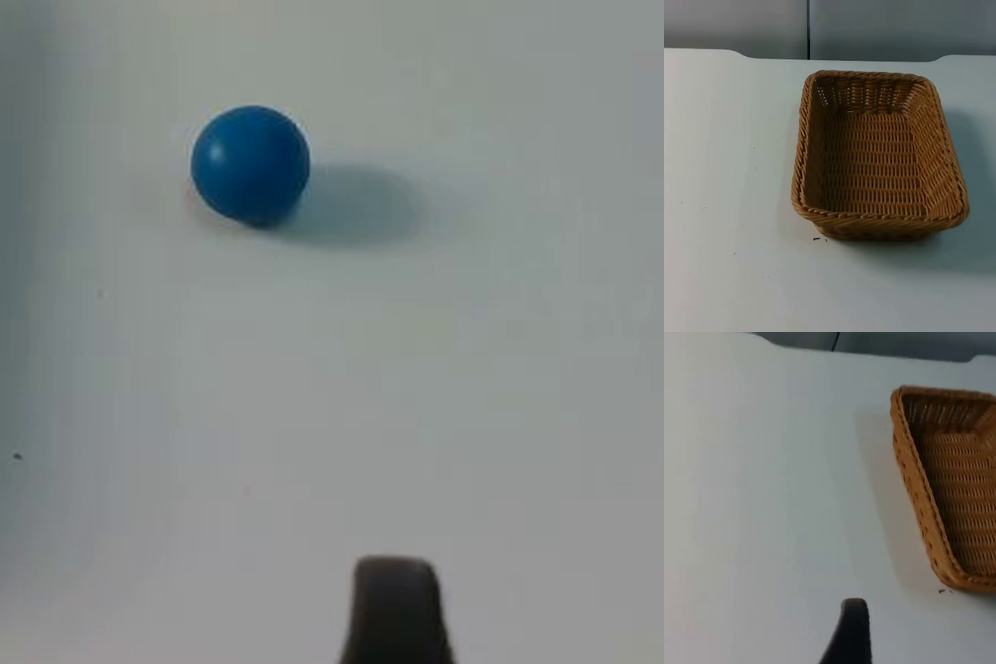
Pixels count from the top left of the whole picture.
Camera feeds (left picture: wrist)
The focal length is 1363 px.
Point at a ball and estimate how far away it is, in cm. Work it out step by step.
Location: (249, 165)
Opposite edges: (198, 137), (305, 191)
Span in the image = √((305 − 198)² + (191 − 137)²) = 120 px
Physical span ≈ 4.4 cm
Depth = focal length × physical span / span in the image = 1363 × 4.4 / 120 = 50.0 cm
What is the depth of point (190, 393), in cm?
46.8
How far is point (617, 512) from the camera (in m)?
0.440
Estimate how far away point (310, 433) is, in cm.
45.8
